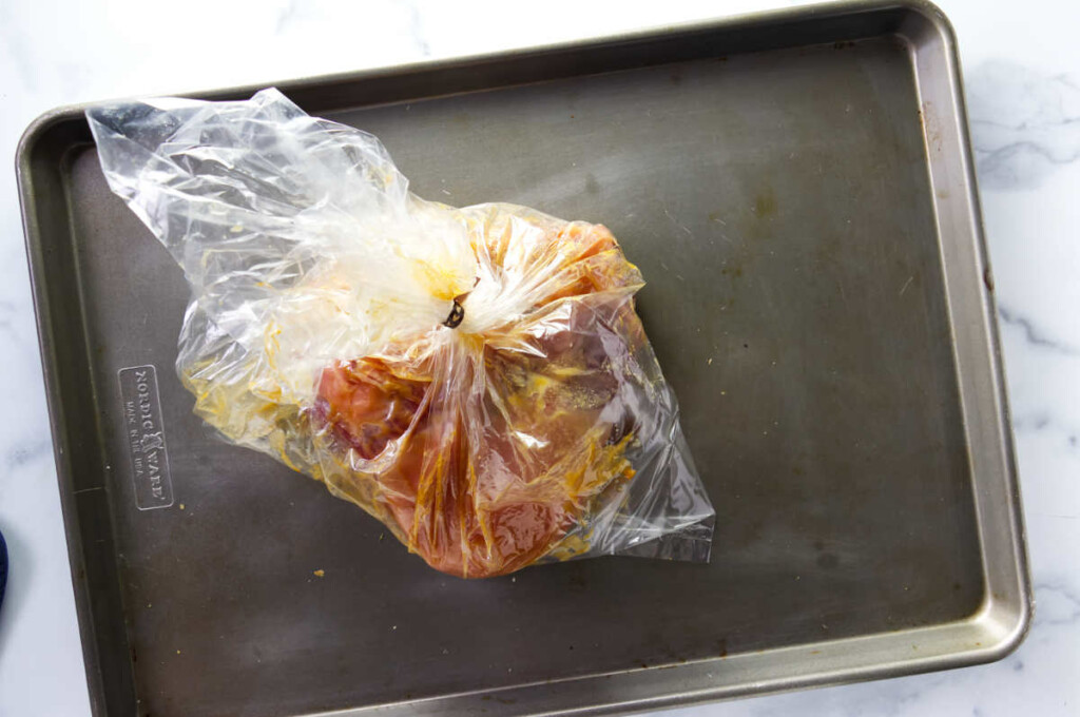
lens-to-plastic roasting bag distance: 43.9 cm
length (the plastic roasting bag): 35.0 cm
